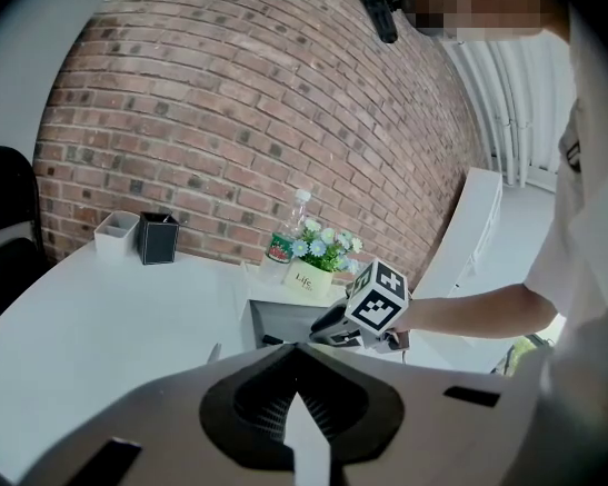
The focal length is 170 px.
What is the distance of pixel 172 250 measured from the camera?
14.92 inches

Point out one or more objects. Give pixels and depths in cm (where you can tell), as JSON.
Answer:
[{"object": "white container", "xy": [116, 234]}, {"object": "black pen holder", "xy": [158, 239], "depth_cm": 33.3}]

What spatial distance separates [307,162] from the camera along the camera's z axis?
1.820 feet

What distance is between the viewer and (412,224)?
943 mm

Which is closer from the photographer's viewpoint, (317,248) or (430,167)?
(317,248)

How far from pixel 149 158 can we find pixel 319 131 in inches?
21.27

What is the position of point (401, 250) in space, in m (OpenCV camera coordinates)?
(0.620, 0.042, 0.989)

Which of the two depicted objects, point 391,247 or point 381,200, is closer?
point 381,200

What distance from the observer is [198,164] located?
16.29 inches

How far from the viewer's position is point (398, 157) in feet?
2.344

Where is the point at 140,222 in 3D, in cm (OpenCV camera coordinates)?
(-42.1, -6.2, 32.3)

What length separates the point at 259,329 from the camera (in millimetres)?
309

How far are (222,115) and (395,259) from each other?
3.627ft

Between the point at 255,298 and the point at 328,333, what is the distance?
0.155m

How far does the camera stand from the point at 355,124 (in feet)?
1.870

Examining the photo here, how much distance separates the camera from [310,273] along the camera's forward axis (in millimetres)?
390

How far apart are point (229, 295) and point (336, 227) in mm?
496

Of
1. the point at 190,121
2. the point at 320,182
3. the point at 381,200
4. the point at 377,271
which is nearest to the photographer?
the point at 377,271
